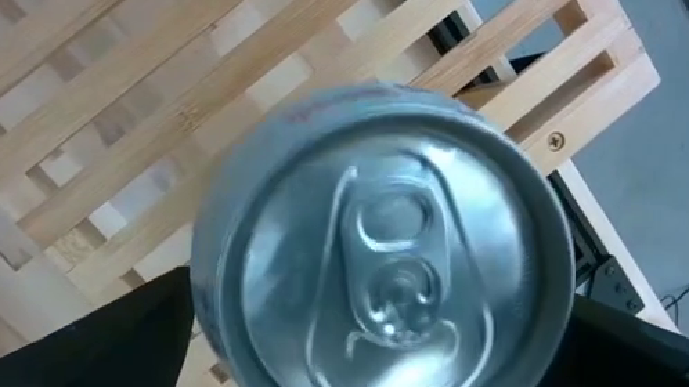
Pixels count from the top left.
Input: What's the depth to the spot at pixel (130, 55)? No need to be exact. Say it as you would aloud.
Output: Sixteen centimetres
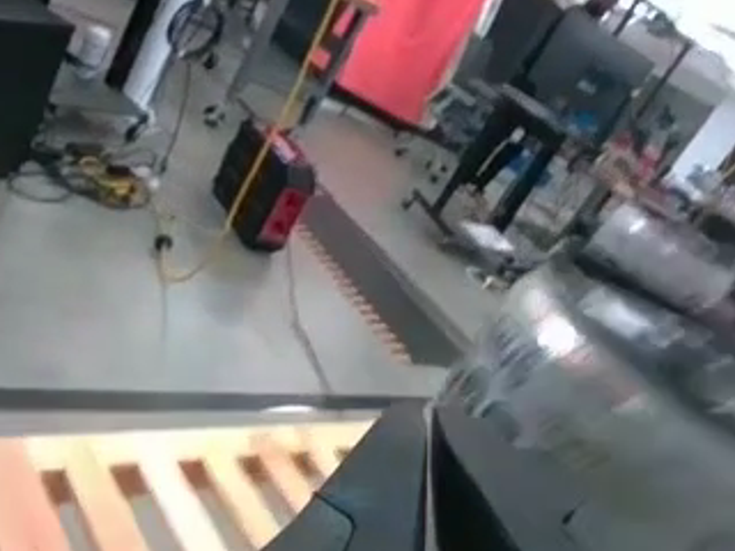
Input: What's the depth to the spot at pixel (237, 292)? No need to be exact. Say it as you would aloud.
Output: Two hundred seventy centimetres
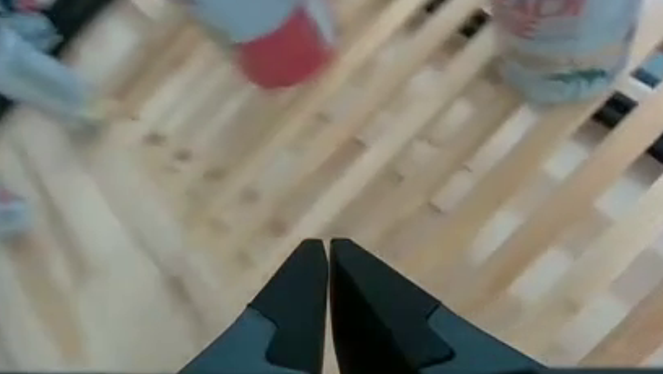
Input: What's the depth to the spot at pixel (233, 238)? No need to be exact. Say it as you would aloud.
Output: Twenty-nine centimetres
